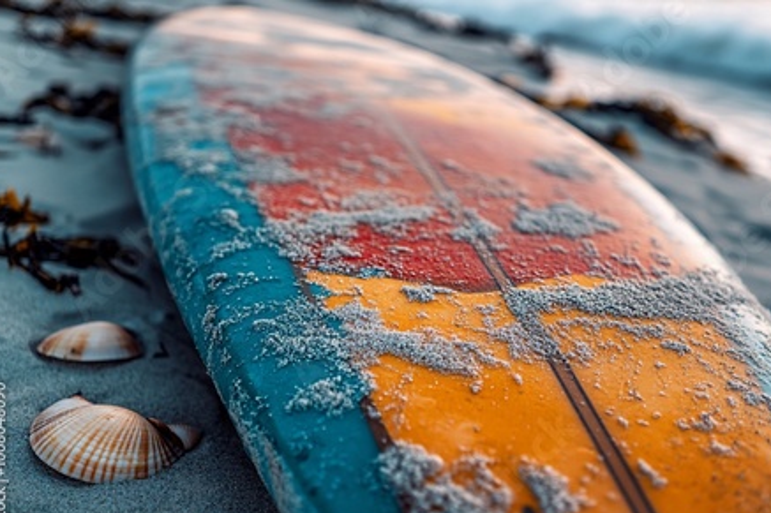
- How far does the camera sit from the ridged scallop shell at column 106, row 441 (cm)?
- 53.9 cm
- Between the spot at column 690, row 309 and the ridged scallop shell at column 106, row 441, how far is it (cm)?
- 36.0 cm
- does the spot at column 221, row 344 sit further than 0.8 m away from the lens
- No
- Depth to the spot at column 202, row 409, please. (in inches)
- 24.0 in
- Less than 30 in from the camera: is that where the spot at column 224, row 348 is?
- Yes
